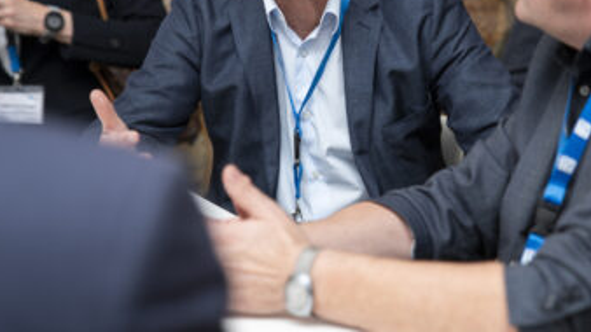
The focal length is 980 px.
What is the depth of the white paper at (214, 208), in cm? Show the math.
Opposite edges: (191, 194), (234, 217)
Actual size ~ 10.6 cm
Size in the image = sqrt((234 - 191)**2 + (217 - 194)**2) = 49 px
Distance = focal length * actual size / size in the image = 980 * 10.6 / 49 = 212.0 cm
